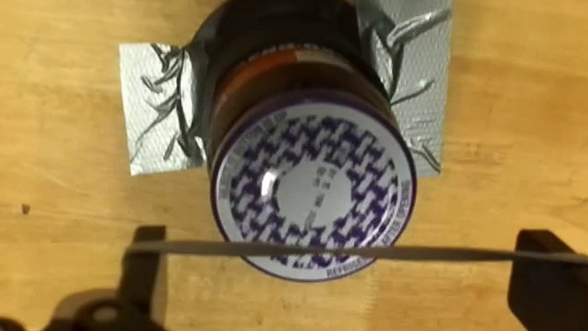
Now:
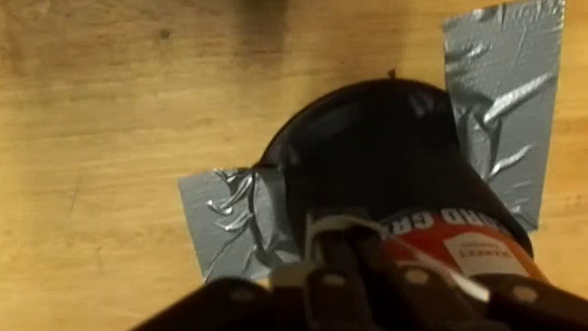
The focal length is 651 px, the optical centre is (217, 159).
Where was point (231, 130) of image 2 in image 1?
[169, 7]
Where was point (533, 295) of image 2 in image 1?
on the gripper
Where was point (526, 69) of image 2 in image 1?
out of view
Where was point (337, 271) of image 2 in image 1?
on the gripper
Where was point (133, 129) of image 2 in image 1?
out of view
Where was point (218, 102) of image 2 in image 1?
out of view
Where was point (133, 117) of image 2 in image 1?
out of view
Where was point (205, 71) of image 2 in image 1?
out of view
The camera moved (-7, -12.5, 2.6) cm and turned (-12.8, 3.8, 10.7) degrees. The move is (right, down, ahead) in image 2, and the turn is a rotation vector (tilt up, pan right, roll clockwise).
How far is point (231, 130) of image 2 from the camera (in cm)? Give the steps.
Same point in image 1: (169, 7)
Lens distortion: small
With the camera's turn undone = (169, 7) rotated by (12.8, -3.8, -10.7) degrees = (75, -142)
Disparity in y = -142 - 130 = -272 px
Pixels from centre = -142 - 159 = -301 px
Depth = (focal length · move down - pixels from centre · move ahead) / disparity = (651 · (-12.5) - (-301) · 2.6) / (-272) = (-8137.5 - (-782.6)) / (-272) = -7354.9 / (-272) = 27.0 cm
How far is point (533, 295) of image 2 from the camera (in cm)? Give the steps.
Same point in image 1: it moves with the camera, so can't triangulate
Depth by eye ≈ 12.0 cm
